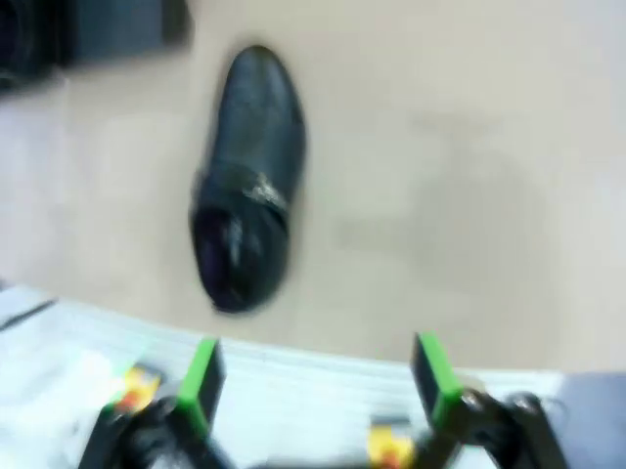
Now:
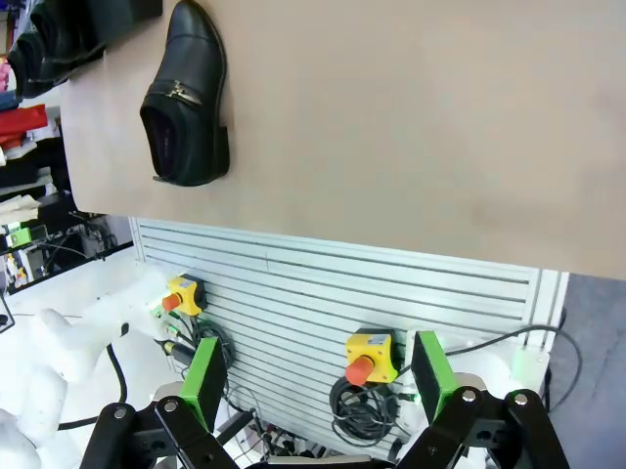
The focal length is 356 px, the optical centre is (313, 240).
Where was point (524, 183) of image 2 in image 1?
[589, 311]
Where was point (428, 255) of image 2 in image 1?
hidden
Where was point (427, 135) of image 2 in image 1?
[530, 271]
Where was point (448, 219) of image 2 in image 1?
[528, 341]
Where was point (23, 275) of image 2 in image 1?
out of view
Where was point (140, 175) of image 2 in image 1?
[112, 254]
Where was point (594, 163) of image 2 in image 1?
out of view
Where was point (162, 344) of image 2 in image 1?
hidden
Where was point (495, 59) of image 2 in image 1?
[596, 210]
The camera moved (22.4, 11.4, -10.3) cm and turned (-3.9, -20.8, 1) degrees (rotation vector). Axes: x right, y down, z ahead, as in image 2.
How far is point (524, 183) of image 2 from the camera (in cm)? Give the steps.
In image 1: (589, 311)
Lens distortion: too large to triangulate
Depth ≈ 29.5 cm
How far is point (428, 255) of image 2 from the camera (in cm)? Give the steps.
In image 1: hidden, so can't triangulate
Depth ≈ 51.5 cm
